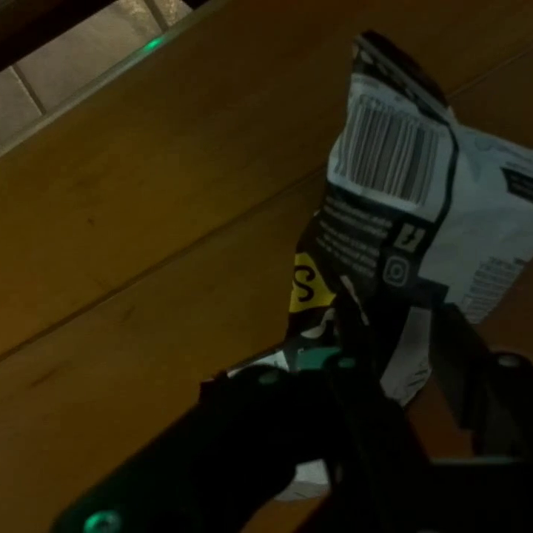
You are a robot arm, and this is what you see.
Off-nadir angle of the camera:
16°
